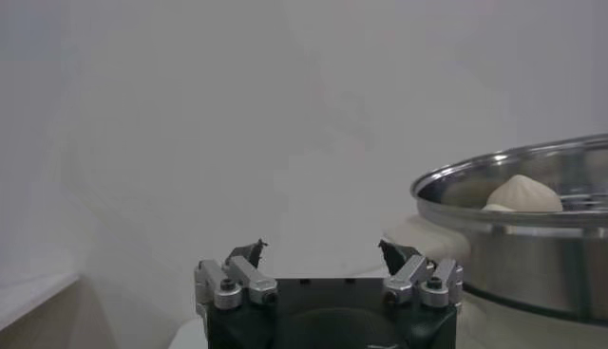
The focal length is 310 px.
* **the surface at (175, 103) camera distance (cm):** 60
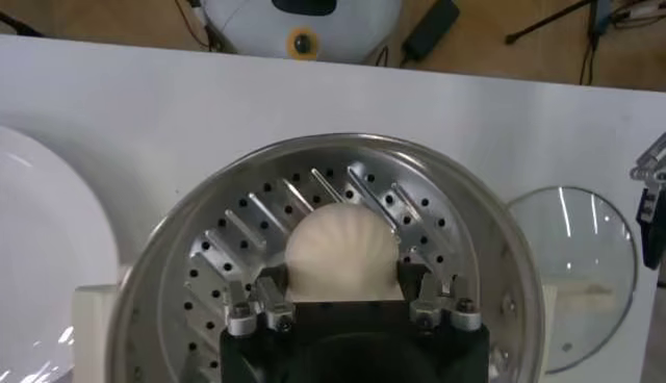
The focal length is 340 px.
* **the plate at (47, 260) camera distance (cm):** 39
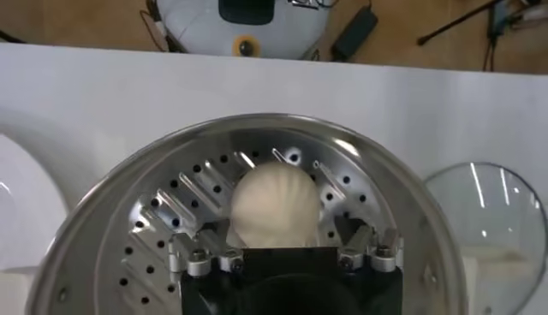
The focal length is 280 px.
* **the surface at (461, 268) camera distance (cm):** 21
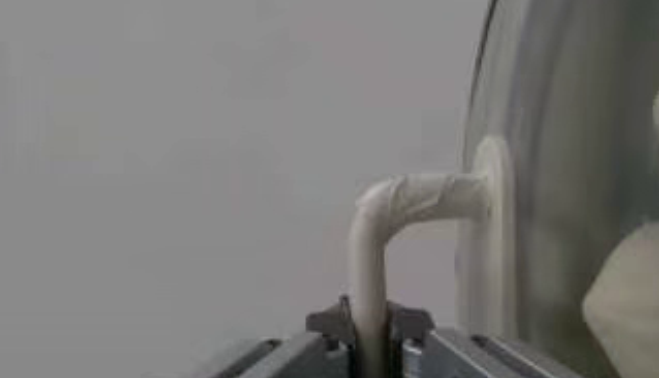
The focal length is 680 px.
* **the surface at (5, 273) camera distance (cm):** 55
